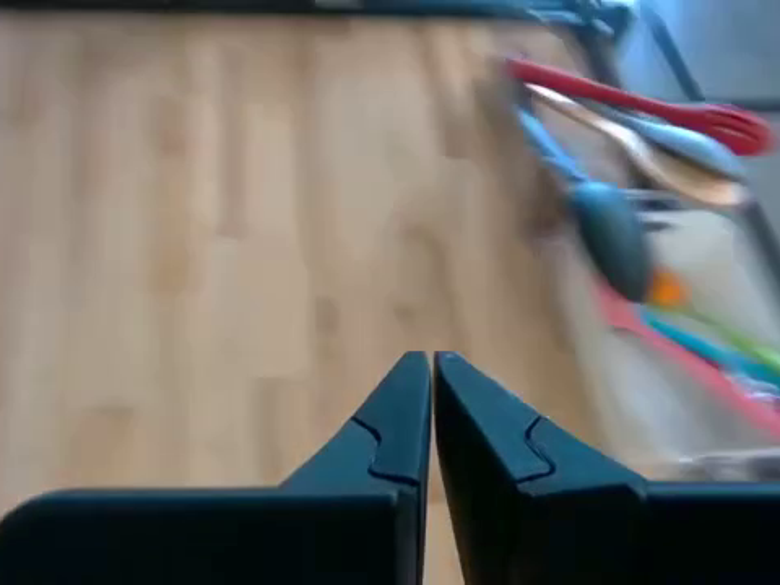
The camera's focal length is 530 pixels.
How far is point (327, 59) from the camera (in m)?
0.570
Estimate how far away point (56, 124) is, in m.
0.485
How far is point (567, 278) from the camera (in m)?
0.454
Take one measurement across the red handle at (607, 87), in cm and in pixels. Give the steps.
Physical size ~ 28.0 cm
Edges: (518, 57), (772, 142)
Apparent size = sqrt((772 - 518)**2 + (142 - 57)**2) = 268 px
